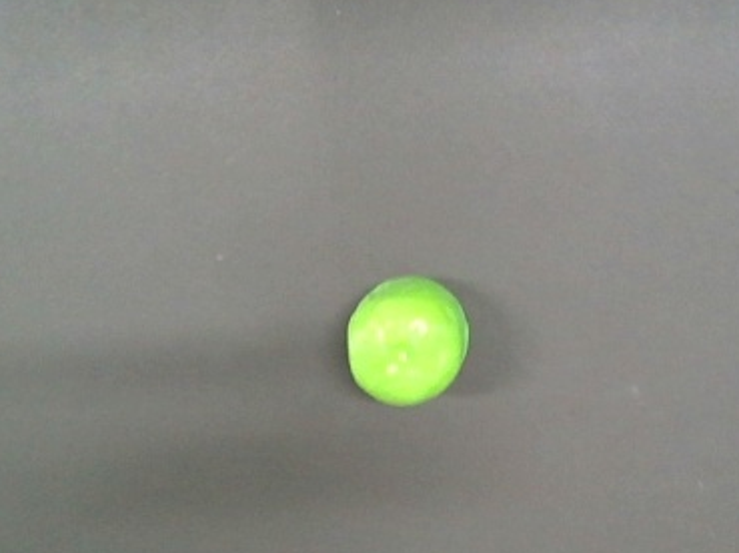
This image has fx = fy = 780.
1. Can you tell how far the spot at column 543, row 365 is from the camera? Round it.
51 cm.
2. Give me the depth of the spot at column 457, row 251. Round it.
Around 50 cm.
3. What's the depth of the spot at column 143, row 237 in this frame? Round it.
It's 53 cm away.
